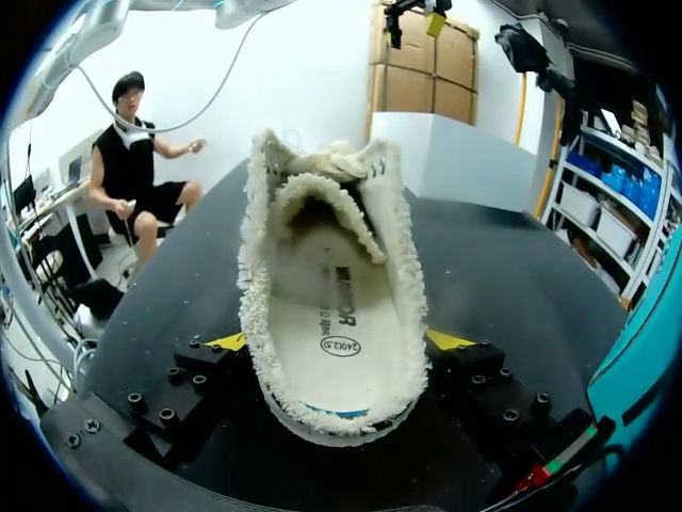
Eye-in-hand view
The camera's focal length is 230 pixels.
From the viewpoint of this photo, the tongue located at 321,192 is 11.3 centimetres away.
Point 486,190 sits 35.1 centimetres from the camera.
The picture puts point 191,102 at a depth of 104.8 centimetres.
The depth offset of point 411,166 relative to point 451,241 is 13.1 centimetres.
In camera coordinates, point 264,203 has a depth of 9.3 centimetres.
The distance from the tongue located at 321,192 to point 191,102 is 172.4 centimetres.
